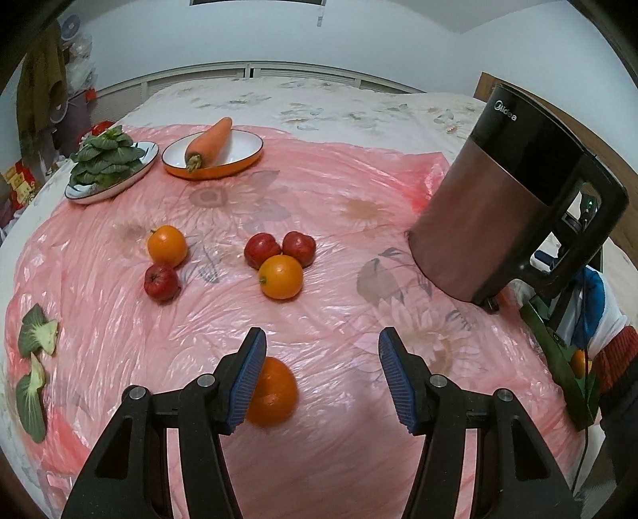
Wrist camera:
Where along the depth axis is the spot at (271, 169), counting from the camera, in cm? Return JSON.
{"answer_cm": 33.7}
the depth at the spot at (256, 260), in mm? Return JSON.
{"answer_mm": 216}
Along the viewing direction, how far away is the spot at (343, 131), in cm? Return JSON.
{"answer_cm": 50.7}
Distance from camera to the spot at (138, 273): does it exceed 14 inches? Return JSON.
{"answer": false}
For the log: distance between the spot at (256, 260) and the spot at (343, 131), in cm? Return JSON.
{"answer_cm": 44.3}
